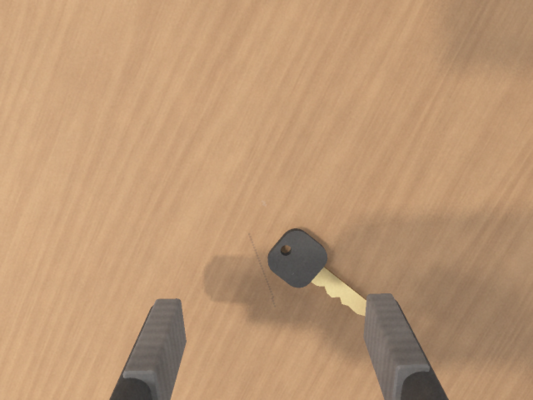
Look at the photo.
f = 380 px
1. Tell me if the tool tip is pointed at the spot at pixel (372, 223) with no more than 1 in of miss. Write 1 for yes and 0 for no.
0
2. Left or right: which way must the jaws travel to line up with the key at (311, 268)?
I'd say right.
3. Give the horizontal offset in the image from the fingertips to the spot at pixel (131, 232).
It's 5.1 cm left.
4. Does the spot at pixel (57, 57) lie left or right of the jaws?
Confirmed: left.
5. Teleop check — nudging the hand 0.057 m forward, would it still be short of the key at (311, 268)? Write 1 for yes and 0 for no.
0
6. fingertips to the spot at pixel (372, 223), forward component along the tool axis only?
Around 3.1 cm to go.
